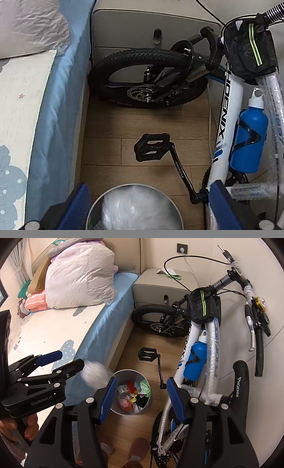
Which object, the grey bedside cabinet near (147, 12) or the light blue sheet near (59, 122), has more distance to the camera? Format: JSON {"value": "grey bedside cabinet"}
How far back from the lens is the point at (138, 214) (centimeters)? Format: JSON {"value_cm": 45.7}
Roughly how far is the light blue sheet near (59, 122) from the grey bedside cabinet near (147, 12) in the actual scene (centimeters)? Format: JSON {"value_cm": 44.6}
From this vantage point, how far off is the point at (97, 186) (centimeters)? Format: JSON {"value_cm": 72.5}
